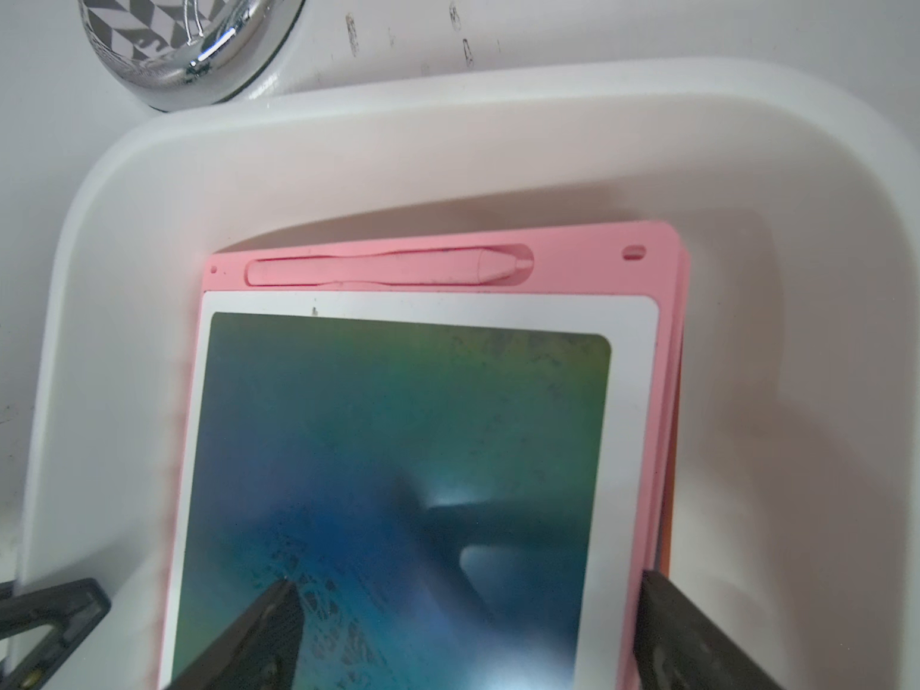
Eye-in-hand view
Could you work out the full three-part move from my fingertips to the shallow white plastic storage box at (x=396, y=111)? No need to be exact. left by 1 cm; up by 10 cm; forward by 6 cm
